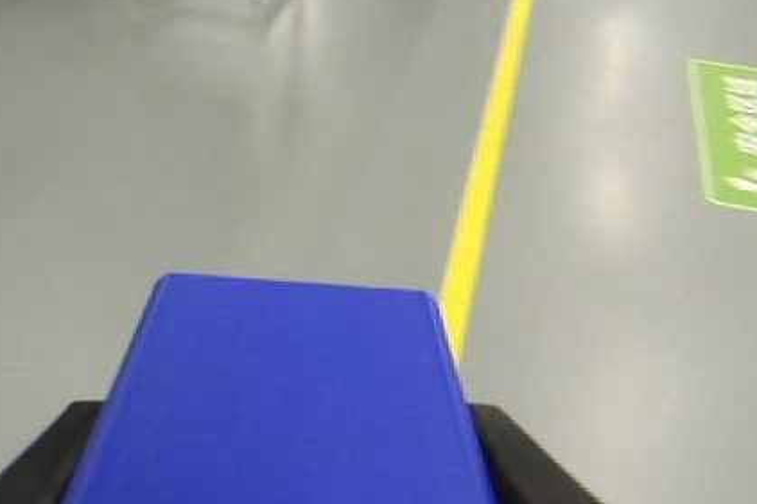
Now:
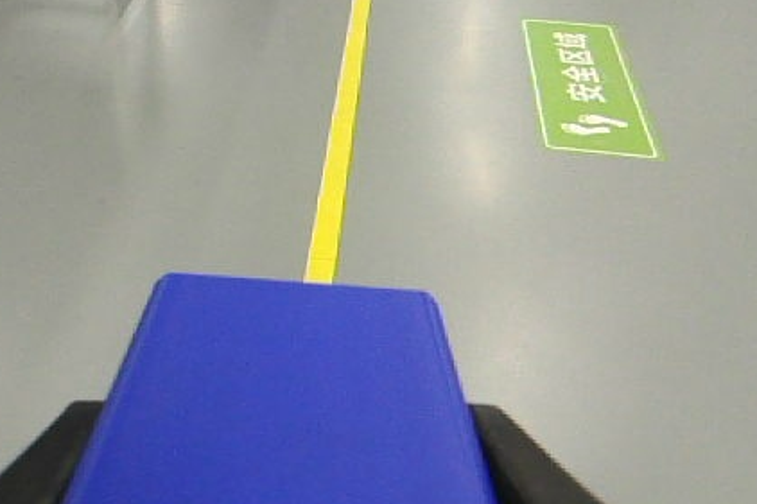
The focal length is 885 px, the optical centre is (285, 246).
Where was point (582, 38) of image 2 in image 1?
[756, 85]
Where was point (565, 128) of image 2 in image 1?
[732, 182]
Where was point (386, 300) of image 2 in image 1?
moved
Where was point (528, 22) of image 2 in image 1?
[695, 62]
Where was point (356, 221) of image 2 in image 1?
[493, 264]
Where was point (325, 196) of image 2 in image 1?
[462, 234]
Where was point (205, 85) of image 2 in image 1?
[346, 106]
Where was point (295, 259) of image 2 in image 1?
hidden
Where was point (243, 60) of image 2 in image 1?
[386, 82]
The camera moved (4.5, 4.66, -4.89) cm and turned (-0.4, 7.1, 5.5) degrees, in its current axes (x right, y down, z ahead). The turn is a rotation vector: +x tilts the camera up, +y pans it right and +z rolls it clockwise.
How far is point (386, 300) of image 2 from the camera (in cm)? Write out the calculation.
Same point in image 1: it moved, so can't triangulate
Depth by eye: about 12.6 cm
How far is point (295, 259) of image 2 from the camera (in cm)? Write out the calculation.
Same point in image 1: hidden, so can't triangulate
Depth by eye: about 173.9 cm
